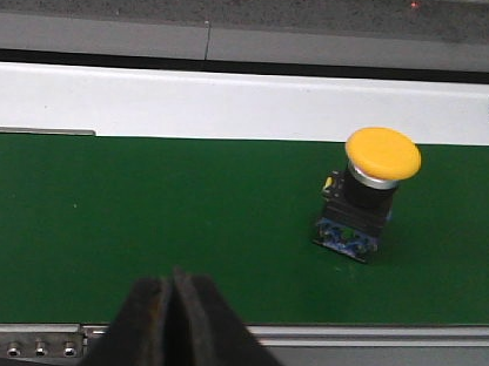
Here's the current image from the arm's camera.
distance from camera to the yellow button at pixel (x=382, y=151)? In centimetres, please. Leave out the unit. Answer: 31.2
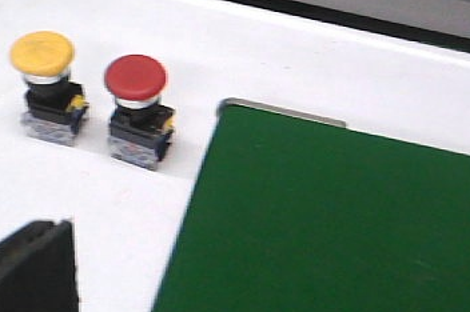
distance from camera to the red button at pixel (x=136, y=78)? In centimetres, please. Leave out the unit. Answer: 40.3
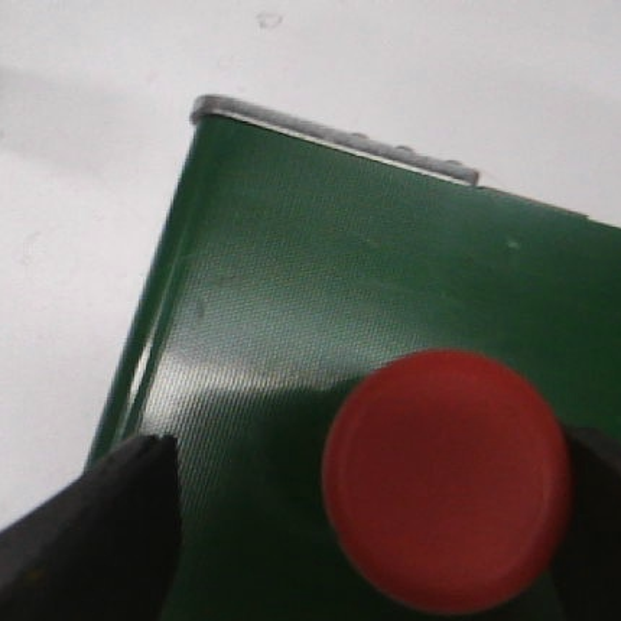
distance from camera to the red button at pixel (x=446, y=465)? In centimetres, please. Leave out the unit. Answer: 10.6
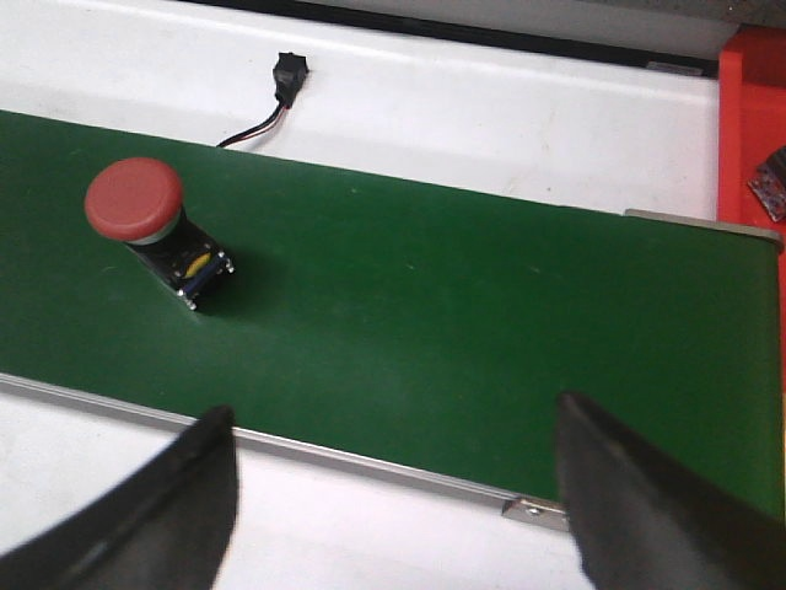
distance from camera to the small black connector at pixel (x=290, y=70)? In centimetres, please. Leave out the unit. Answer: 43.8
